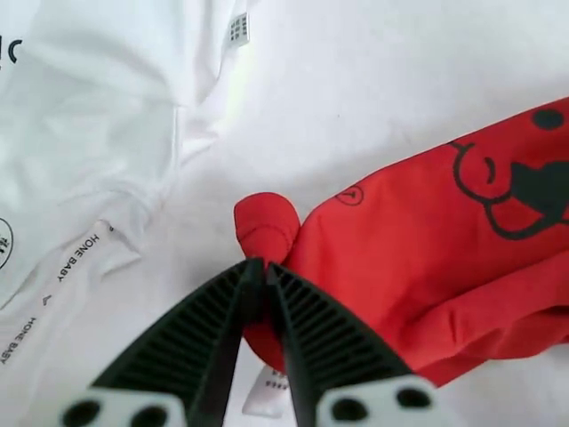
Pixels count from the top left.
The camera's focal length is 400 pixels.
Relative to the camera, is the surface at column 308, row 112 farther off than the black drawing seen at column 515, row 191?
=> yes
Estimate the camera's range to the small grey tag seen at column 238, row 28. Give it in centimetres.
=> approximately 18.1 centimetres
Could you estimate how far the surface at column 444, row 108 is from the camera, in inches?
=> approximately 7.8 inches
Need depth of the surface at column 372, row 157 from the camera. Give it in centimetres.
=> approximately 19.9 centimetres
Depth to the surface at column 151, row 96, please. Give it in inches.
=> approximately 7.5 inches
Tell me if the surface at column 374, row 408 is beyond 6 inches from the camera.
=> no
